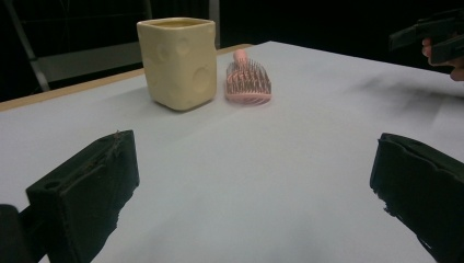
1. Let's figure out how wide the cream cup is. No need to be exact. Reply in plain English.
The cream cup measures 4 in across.
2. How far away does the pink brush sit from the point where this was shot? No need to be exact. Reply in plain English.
The range from the camera to the pink brush is 14 in.
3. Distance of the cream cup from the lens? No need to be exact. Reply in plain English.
The cream cup is at a depth of 11 in.
